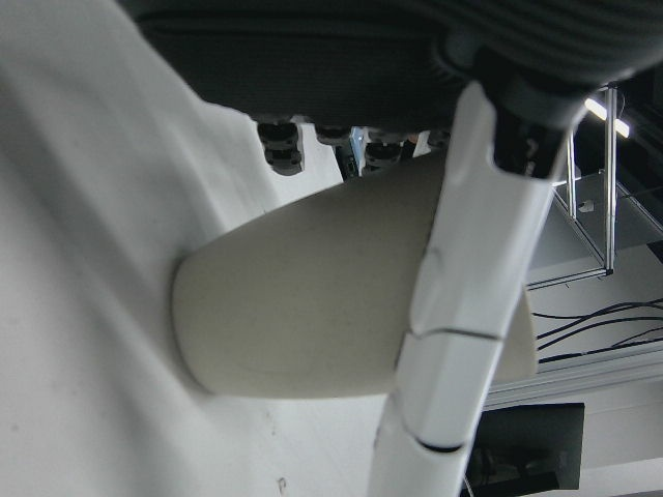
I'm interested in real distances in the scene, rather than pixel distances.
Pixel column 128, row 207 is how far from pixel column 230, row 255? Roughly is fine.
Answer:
3 cm
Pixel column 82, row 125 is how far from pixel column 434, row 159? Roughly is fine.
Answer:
10 cm
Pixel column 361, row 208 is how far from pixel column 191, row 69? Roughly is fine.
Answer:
6 cm
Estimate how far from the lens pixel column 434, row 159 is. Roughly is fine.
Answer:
13 cm
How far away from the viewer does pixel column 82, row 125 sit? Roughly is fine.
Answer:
14 cm
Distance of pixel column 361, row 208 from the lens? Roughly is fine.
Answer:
13 cm
